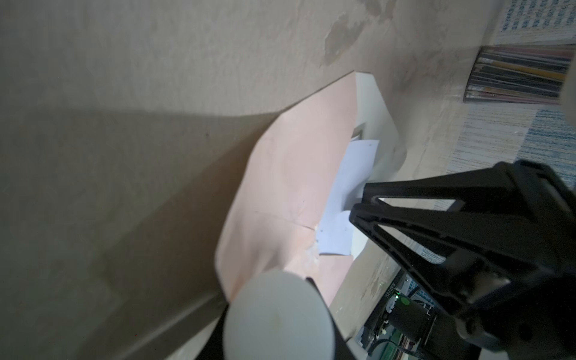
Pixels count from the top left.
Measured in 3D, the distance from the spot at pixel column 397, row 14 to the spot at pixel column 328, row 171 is 10 cm.
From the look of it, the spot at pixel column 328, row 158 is 11 cm from the camera.
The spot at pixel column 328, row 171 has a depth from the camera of 11 cm.
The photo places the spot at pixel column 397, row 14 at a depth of 12 cm.
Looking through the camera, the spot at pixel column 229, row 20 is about 6 cm away.
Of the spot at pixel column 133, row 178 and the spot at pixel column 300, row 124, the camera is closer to the spot at pixel column 133, row 178.
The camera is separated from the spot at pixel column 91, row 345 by 6 cm.
